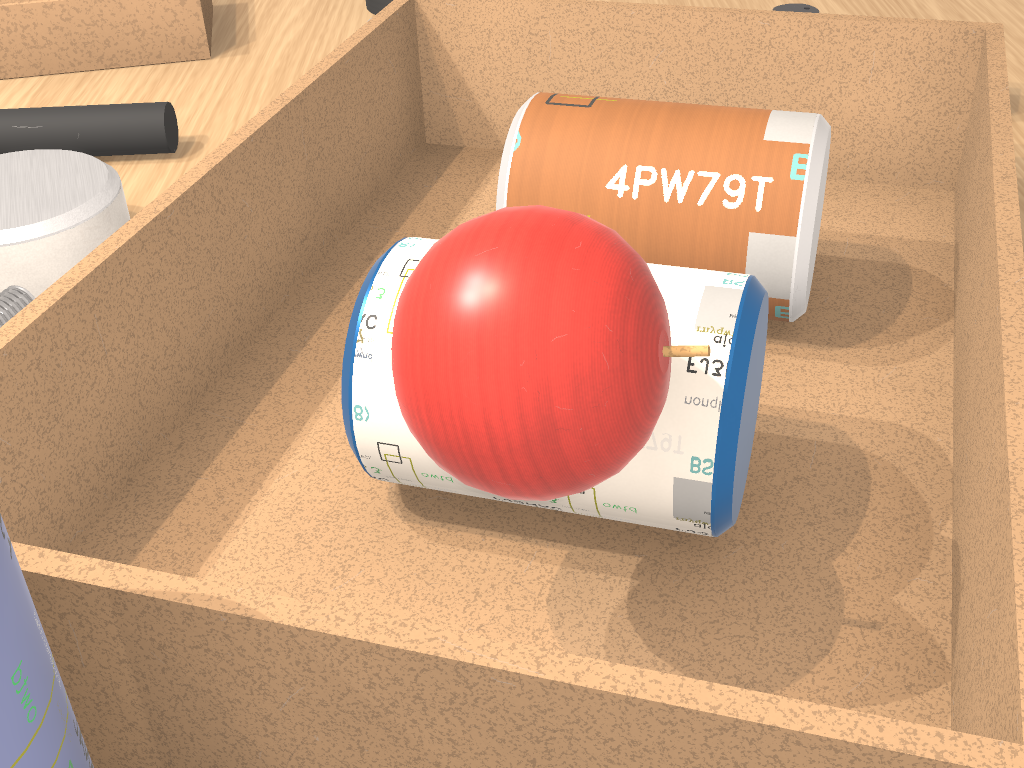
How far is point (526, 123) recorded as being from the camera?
0.424 m

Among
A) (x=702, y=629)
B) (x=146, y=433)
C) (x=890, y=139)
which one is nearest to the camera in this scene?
(x=702, y=629)

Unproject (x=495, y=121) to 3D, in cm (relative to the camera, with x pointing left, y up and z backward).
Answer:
(0.8, 12.5, -57.2)

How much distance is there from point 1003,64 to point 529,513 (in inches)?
10.07

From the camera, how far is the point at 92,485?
35.9cm

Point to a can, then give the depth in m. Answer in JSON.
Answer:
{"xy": [681, 182], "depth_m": 0.404}

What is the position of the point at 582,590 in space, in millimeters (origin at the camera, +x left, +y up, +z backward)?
(-20, -57, -333)

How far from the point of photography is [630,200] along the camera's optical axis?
0.409 metres

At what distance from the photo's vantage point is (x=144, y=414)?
0.381 meters

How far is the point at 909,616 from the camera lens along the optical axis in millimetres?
320

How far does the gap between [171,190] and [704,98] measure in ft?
0.832

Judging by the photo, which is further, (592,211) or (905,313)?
(905,313)

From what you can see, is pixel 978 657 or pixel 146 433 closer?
pixel 978 657

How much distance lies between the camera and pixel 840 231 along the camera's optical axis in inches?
19.64

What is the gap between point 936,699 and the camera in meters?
0.297

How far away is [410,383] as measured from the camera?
10.28 inches

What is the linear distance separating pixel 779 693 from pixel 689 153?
0.616 feet

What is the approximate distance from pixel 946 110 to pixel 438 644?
38.3 centimetres
